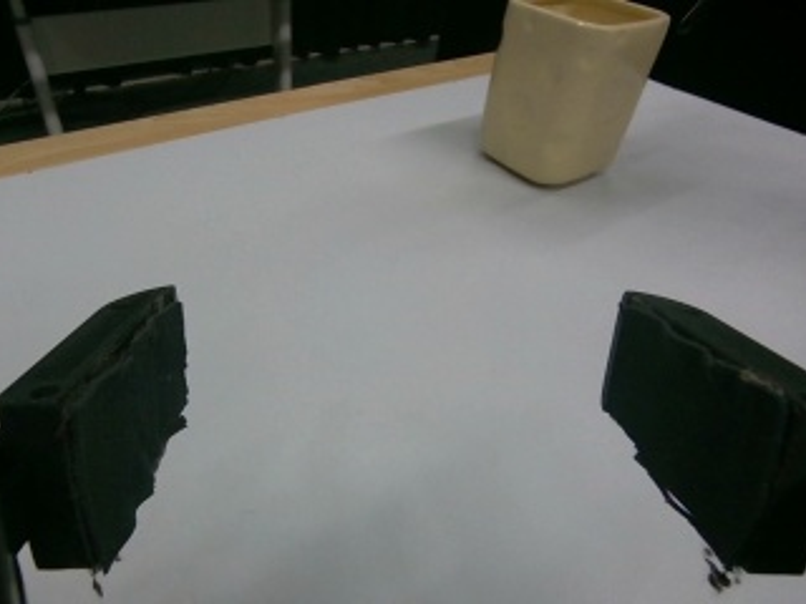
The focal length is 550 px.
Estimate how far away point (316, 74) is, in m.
2.25
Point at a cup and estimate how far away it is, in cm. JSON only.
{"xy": [580, 44], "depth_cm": 32.6}
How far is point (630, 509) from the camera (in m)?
0.21
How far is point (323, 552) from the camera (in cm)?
19.0
